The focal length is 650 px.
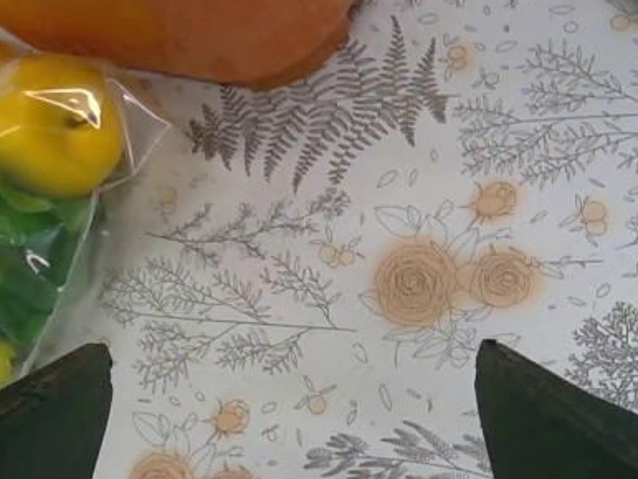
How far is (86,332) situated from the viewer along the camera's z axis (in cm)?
36.9

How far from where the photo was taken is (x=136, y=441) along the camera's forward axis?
1.122ft

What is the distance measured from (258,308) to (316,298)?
3.2 centimetres

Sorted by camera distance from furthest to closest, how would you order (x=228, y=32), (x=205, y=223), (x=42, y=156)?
(x=205, y=223) → (x=42, y=156) → (x=228, y=32)

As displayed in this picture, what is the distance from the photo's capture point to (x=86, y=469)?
0.128m

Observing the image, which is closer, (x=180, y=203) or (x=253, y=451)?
(x=253, y=451)

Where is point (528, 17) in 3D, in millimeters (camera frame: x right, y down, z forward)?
(106, -113, 340)

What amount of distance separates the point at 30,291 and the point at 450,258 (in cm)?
20.9

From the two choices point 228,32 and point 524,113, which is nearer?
point 228,32

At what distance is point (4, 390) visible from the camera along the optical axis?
0.108m

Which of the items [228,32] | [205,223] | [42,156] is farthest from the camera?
[205,223]

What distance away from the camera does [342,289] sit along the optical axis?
1.085 feet

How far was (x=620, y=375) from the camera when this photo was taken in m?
0.283

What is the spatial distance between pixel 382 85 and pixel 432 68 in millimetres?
27

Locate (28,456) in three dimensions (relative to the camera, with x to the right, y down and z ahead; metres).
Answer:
(-0.047, 0.035, 0.100)

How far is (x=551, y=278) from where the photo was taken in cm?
30.3

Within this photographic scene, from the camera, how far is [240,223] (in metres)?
0.358

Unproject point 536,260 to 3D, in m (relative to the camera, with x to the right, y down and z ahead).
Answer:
(0.101, 0.010, 0.307)

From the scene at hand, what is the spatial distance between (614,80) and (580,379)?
0.471 feet

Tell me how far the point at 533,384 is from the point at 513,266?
0.201m

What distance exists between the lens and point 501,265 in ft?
1.020

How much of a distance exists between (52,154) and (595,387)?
0.280 m

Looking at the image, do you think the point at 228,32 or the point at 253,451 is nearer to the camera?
the point at 228,32
